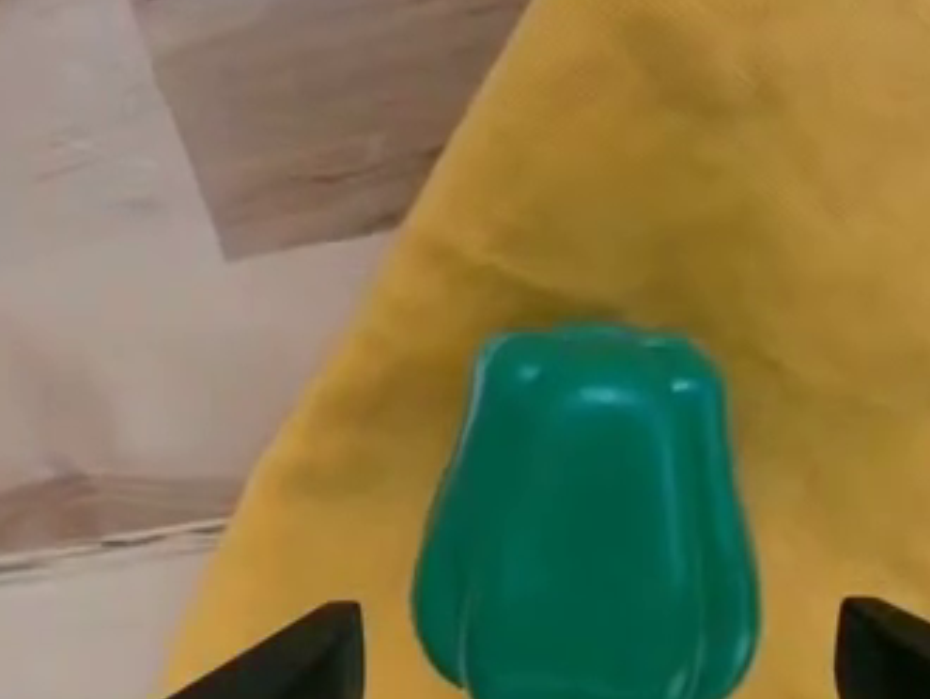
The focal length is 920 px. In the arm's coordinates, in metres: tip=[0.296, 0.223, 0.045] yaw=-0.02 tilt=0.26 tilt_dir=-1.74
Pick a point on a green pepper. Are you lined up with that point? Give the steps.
Green pepper: at (587, 570)
Going straight down, the gripper lands at: (610, 630)
Offset right in the image ≈ -0.003 m
Offset up in the image ≈ 0.006 m
Image right, in the arm's axes = (cos(yaw), sin(yaw)) = (cos(-0.02), sin(-0.02)) = (1.000, -0.020)
Image up, in the arm's axes = (-sin(yaw), cos(yaw)) = (0.020, 1.000)
Move = offset right × image right + offset up × image up = -0.003 × (1.000, -0.020) + 0.006 × (0.020, 1.000) = (-0.003, 0.006) m
New position = tip + move = (0.296, 0.223) + (-0.003, 0.006) = (0.293, 0.229) m
Distance to move = √((-0.003)² + 0.006²) = 0.007 m
Lined up (within 0.02 m)? 0.007 < 0.02, so yes
